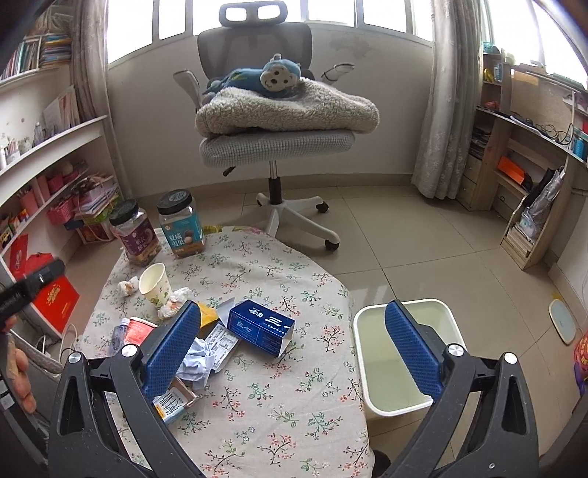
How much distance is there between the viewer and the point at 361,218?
114.4cm

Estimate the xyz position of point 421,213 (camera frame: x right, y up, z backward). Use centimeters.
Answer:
(74.4, 15.7, -117.7)

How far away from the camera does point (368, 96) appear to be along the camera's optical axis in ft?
3.631

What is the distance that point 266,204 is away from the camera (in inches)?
37.64

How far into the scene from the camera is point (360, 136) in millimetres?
1264

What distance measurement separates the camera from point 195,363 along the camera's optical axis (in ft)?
0.913

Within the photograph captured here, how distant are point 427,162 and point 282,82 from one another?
3.443ft

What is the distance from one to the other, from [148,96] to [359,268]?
58.22 inches

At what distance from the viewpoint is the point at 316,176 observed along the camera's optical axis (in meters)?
1.402

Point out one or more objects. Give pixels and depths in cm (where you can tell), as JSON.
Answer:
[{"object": "floral-cloth table", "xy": [279, 411], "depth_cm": 27.0}, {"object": "paper cup", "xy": [154, 282], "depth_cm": 39.8}, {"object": "white bin", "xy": [394, 354]}, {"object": "office chair", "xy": [275, 140], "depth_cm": 55.1}, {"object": "blue box", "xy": [260, 324], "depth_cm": 34.2}]

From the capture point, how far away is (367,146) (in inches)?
51.38

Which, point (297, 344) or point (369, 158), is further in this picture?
point (369, 158)

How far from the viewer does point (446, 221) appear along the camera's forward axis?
111.1 centimetres

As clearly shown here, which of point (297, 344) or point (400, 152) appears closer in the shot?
point (297, 344)

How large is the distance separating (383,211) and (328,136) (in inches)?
29.15

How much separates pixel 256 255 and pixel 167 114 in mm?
1124

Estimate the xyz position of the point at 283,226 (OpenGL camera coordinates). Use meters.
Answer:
(-0.054, 0.069, -1.101)
